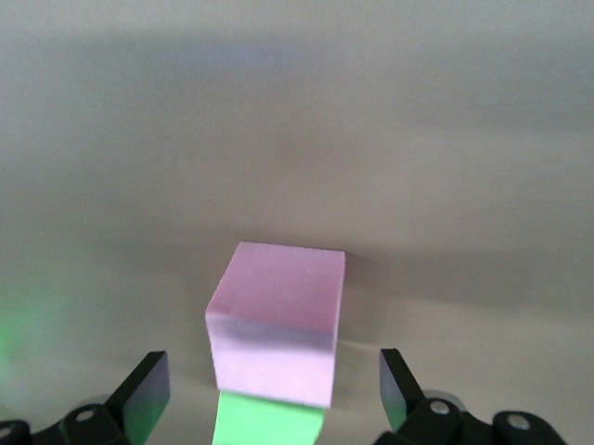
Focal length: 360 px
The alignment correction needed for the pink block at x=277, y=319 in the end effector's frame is 0.0 inches to the right and 0.7 inches up.
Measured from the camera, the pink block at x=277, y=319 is 6.4 inches away.
